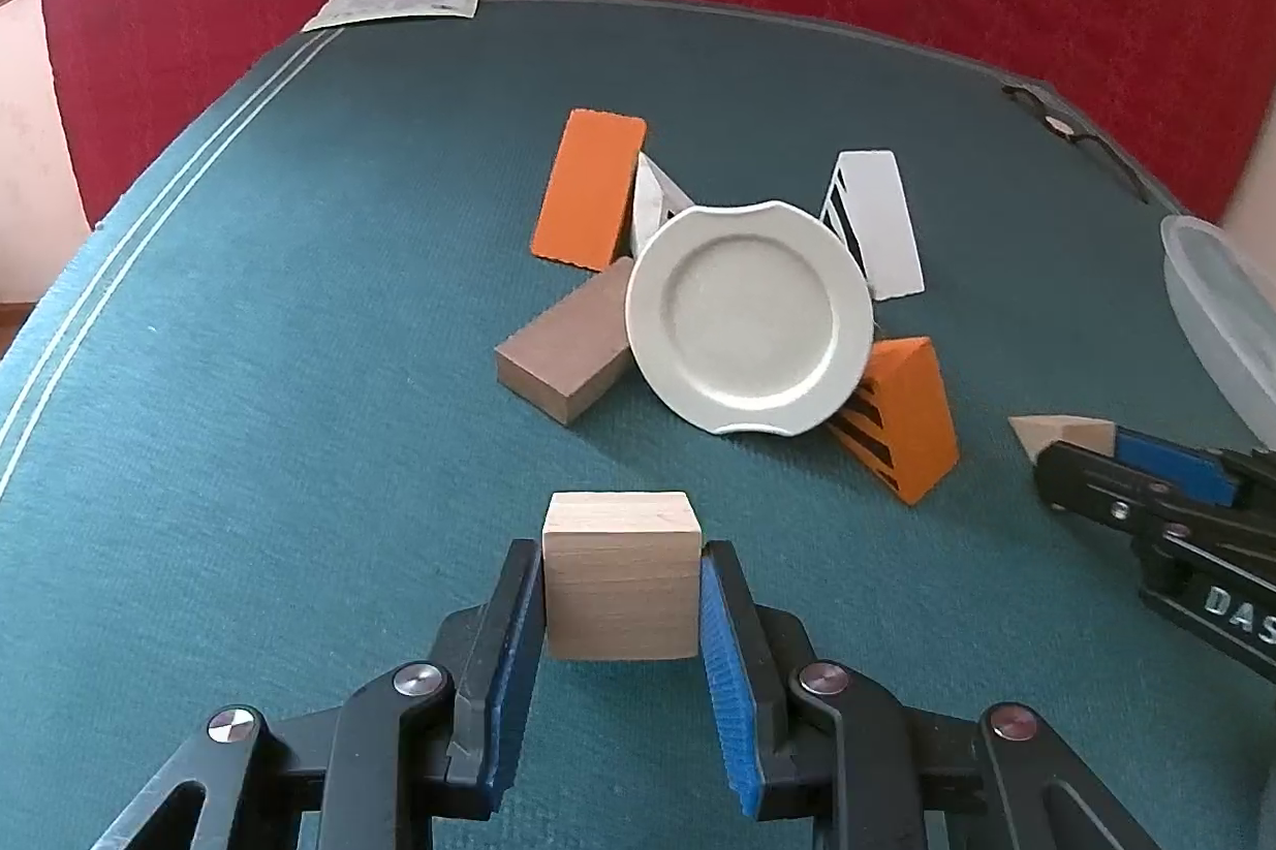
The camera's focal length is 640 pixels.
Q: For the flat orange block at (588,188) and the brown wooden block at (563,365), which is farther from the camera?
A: The flat orange block
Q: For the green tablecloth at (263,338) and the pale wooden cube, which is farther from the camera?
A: The green tablecloth
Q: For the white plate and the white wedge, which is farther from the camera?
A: The white wedge
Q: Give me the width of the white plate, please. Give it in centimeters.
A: 6.7 centimeters
